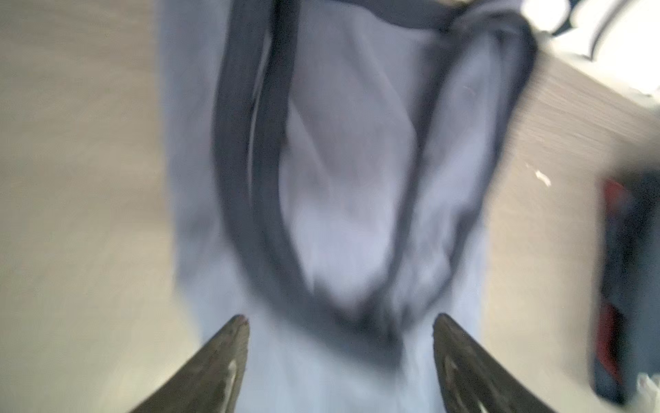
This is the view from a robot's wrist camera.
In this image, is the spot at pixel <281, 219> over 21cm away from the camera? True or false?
false
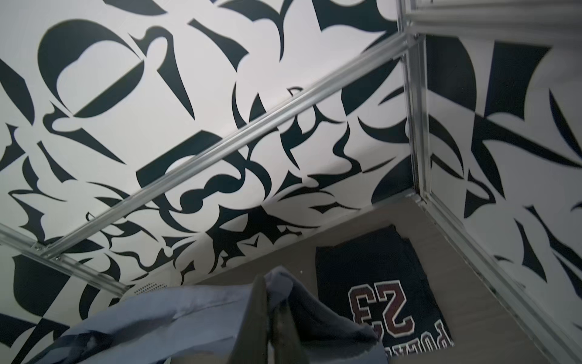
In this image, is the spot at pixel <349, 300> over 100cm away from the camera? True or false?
false
